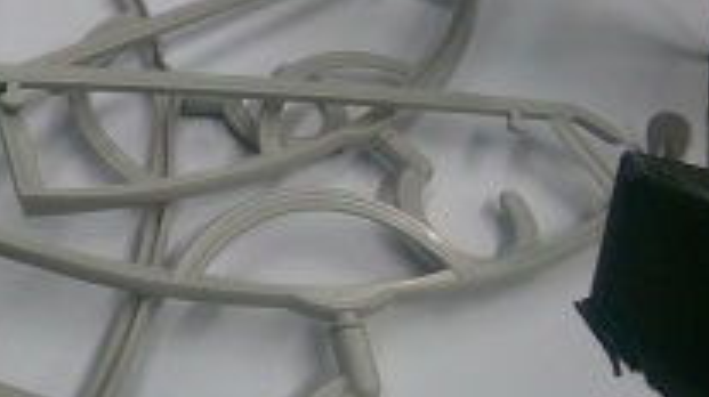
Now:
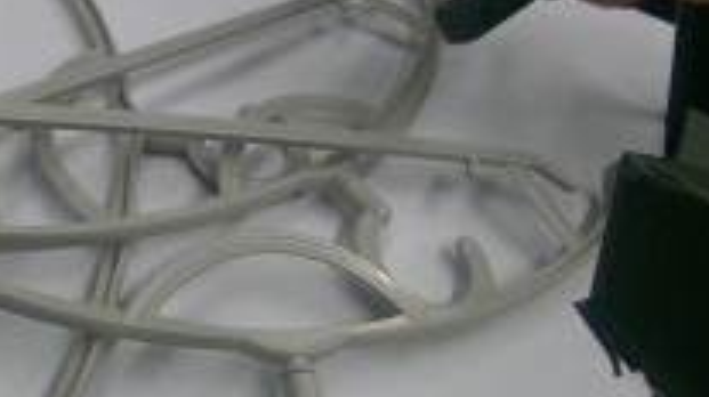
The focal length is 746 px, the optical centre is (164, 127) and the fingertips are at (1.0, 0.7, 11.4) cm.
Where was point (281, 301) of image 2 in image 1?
[326, 258]
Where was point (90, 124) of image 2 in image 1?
[127, 86]
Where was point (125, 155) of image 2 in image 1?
[162, 116]
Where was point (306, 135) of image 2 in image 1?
[344, 92]
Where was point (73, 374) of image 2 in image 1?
[122, 333]
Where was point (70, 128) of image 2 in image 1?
[107, 90]
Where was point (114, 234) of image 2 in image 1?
[156, 195]
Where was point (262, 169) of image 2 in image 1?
[300, 128]
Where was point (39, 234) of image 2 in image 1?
[81, 196]
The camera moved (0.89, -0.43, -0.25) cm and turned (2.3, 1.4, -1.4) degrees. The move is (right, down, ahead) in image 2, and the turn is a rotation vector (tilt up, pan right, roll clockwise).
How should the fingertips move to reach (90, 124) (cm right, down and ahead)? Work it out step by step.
Same point in image 1: (127, 86)
Lens distortion: small
With the camera's turn undone = (127, 86) rotated by (-2.3, -1.4, 1.4) degrees = (109, 115)
Shift in x = 109 - 90 = 19 px
Pixels from centre = 109 - 164 = -55 px
Depth = (focal length * move right - pixels from centre * move ahead) / shift = (746 * 0.89 - (-55) * (-0.25)) / 19 = (663.94 - 13.75) / 19 = 650.19 / 19 = 34.2 cm
Right of the camera = (x - centre x) * depth / focal length = (90 - 164) * 34.2 / 746 = -3.4 cm
Down from the camera = (y - centre y) * depth / focal length = (124 - 127) * 34.2 / 746 = -0.1 cm
From the fingertips = (right, down, depth) - fingertips = (-3.4, -0.1, 34.2) - (1.0, 0.7, 11.4) = (-4.4, -0.8, 22.8) cm
If I closed now, would that point be between the fingertips? no
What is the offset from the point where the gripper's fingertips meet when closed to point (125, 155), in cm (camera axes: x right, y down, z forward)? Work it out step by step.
Same point in image 1: (162, 116)
Lens distortion: small
With the camera's turn undone = (162, 116) rotated by (-2.3, -1.4, 1.4) degrees = (144, 146)
Shift in x = 144 - 125 = 19 px
Pixels from centre = 144 - 164 = -20 px
Depth = (focal length * move right - pixels from centre * move ahead) / shift = (746 * 0.89 - (-20) * (-0.25)) / 19 = (663.94 - 5) / 19 = 658.94 / 19 = 34.7 cm
Right of the camera = (x - centre x) * depth / focal length = (125 - 164) * 34.7 / 746 = -1.8 cm
Down from the camera = (y - centre y) * depth / focal length = (155 - 127) * 34.7 / 746 = 1.3 cm
From the fingertips = (right, down, depth) - fingertips = (-1.8, 1.3, 34.7) - (1.0, 0.7, 11.4) = (-2.8, 0.6, 23.3) cm
If I closed now, would that point be between the fingertips? no
